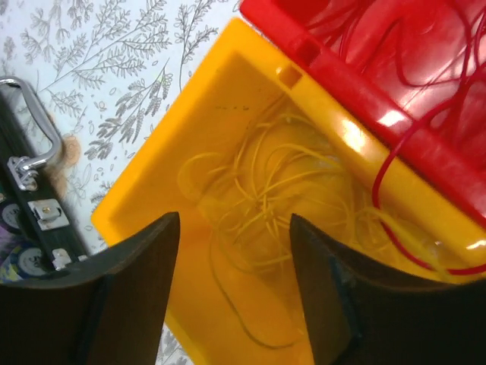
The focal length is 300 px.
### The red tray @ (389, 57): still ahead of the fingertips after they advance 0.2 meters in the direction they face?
No.

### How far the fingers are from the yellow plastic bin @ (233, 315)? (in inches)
2.0 inches.

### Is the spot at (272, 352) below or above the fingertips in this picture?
Below.

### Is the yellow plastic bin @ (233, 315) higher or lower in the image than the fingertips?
Lower.

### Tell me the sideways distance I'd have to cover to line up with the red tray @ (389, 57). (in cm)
Right by 8.2 centimeters.

